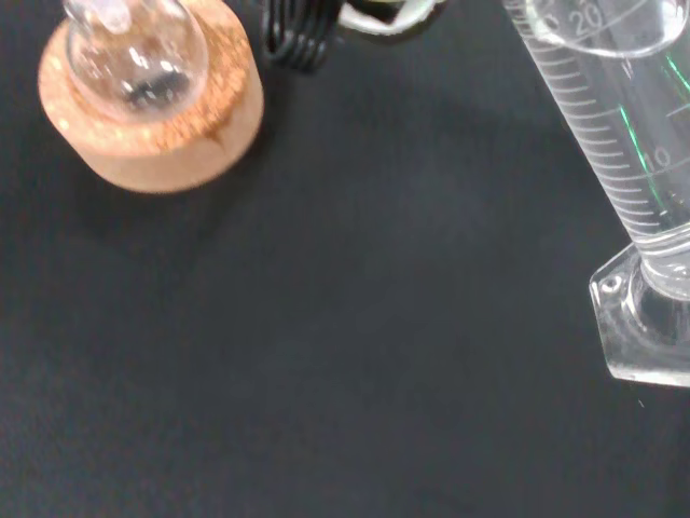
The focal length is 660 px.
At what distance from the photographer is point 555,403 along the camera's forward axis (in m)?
0.224

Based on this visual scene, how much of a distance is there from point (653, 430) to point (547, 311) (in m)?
0.051

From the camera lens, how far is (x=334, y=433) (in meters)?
0.224

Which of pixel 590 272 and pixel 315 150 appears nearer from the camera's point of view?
pixel 590 272

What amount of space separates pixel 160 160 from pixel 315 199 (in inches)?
2.32

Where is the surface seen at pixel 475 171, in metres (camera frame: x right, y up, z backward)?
(0.050, 0.035, -0.256)

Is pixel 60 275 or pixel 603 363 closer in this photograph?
pixel 603 363

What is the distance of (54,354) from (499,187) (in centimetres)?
17.5

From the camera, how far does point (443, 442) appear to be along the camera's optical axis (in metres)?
0.221

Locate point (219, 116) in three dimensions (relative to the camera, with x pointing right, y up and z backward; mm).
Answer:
(-46, 51, -236)

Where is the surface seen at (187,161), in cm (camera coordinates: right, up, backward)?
(-5.9, 3.6, -24.3)

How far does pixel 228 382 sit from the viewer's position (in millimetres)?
232

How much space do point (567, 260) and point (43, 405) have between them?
0.634 feet

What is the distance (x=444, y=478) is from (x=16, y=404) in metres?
0.150

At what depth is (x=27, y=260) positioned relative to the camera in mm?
252

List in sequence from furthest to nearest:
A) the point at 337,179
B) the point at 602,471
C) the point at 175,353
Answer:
the point at 337,179
the point at 175,353
the point at 602,471

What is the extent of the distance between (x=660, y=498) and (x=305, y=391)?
12.0 centimetres

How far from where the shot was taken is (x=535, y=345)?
23.1 cm

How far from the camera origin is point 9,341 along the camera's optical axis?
0.241 m

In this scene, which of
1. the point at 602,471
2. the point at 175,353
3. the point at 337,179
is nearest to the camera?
the point at 602,471

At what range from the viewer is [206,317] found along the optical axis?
0.240 meters

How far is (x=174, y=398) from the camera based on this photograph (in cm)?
23.0

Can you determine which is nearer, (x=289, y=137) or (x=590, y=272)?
(x=590, y=272)
